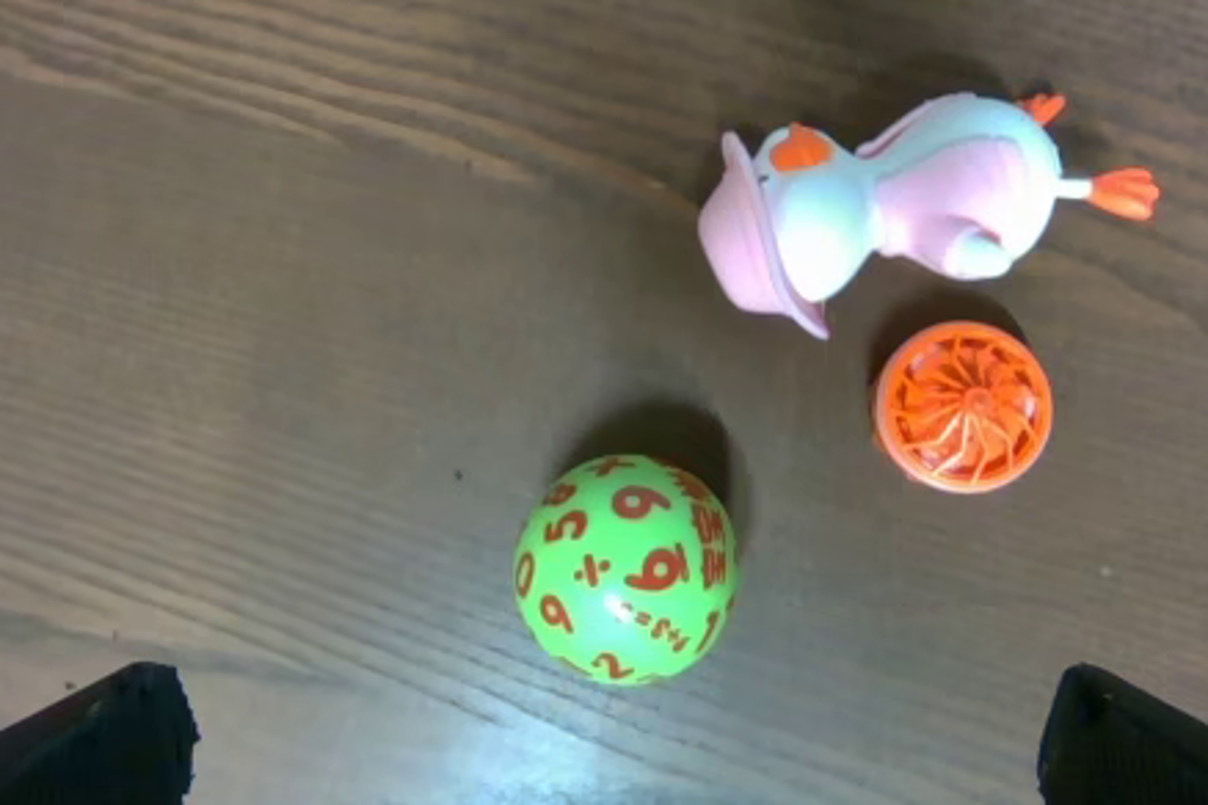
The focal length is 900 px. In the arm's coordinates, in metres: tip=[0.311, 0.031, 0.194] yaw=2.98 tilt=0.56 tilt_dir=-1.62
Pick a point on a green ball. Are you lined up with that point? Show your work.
Green ball: pixel (627, 561)
Going straight down, the gripper lands at: (630, 578)
Error right in the image ≈ -0.001 m
Error up in the image ≈ 0.005 m
Image right, in the arm's axes = (cos(yaw), sin(yaw)) = (cos(2.98), sin(2.98)) = (-0.987, 0.161)
Image up, in the arm's axes = (-sin(yaw), cos(yaw)) = (-0.161, -0.987)
Move = error right · image right + error up · image up = -0.001 · (-0.987, 0.161) + 0.005 · (-0.161, -0.987) = (0.000, -0.005) m
Goal = tip + move = (0.311, 0.031) + (0.000, -0.005) = (0.311, 0.026) m
Distance to move = √(0.000² + (-0.005)²) = 0.005 m
Lined up (within 0.02 m)? 0.005 < 0.02, so yes
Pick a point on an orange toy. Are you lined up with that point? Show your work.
Orange toy: pixel (963, 392)
Going straight down, the gripper lands at: (630, 578)
Error right in the image ≈ 0.099 m
Error up in the image ≈ 0.054 m
Image right, in the arm's axes = (cos(yaw), sin(yaw)) = (cos(2.98), sin(2.98)) = (-0.987, 0.161)
Image up, in the arm's axes = (-sin(yaw), cos(yaw)) = (-0.161, -0.987)
Move = error right · image right + error up · image up = 0.099 · (-0.987, 0.161) + 0.054 · (-0.161, -0.987) = (-0.106, -0.037) m
Goal = tip + move = (0.311, 0.031) + (-0.106, -0.037) = (0.205, -0.006) m
Distance to move = √((-0.106)² + (-0.037)²) = 0.112 m
Lined up (within 0.02 m)? 0.112 ≥ 0.02, so no
